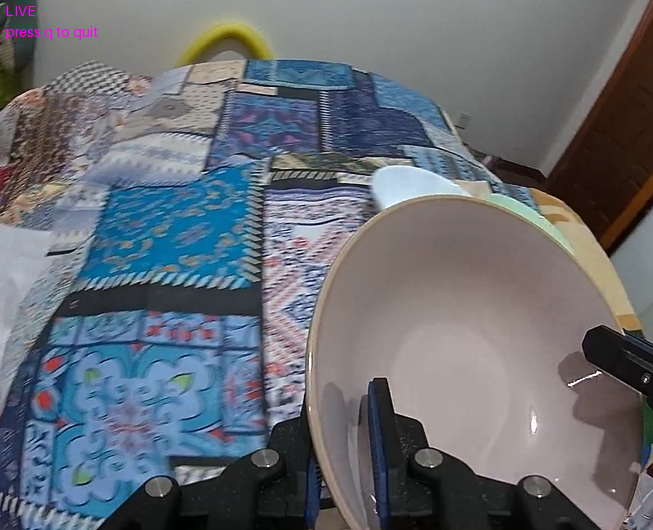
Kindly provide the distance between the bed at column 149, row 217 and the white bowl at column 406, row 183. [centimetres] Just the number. 28.3
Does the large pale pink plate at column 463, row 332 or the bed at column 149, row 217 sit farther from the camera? bed
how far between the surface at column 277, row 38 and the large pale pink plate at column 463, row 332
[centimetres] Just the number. 151.5
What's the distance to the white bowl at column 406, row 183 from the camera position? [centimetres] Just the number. 39.0
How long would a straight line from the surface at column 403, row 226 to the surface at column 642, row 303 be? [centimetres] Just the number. 143.7
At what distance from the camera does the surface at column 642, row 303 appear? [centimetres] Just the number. 93.6
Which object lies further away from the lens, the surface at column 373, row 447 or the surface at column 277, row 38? surface at column 277, row 38
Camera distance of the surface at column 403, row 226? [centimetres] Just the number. 12.5
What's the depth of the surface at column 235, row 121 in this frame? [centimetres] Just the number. 61.2
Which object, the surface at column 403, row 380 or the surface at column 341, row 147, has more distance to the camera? surface at column 341, row 147
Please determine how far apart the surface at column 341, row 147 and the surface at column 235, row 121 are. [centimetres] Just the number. 20.5
